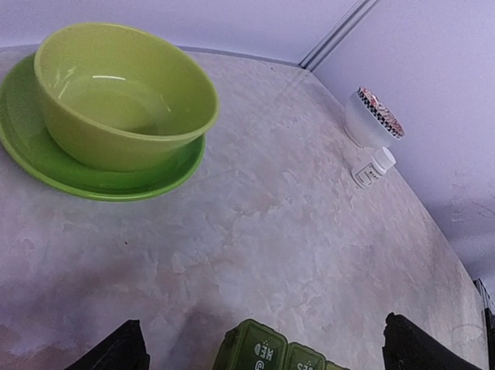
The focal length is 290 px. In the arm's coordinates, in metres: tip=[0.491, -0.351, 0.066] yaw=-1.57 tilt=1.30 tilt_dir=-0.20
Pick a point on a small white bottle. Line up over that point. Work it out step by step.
Small white bottle: at (375, 166)
Where the gripper would land: (200, 360)
Error right in the picture ≈ 0.198 m
Error up in the picture ≈ 0.248 m
Picture right, in the arm's axes = (cos(yaw), sin(yaw)) = (cos(-1.57), sin(-1.57)) = (0.001, -1.000)
Picture up, in the arm's axes = (-sin(yaw), cos(yaw)) = (1.000, 0.001)
Move = error right × picture right + error up × picture up = 0.198 × (0.001, -1.000) + 0.248 × (1.000, 0.001) = (0.248, -0.198) m
Goal = tip + move = (0.491, -0.351) + (0.248, -0.198) = (0.739, -0.549) m
Distance to move = √(0.248² + (-0.198)²) = 0.317 m
Lined up before moving (within 0.02 m)? 0.317 ≥ 0.02, so no
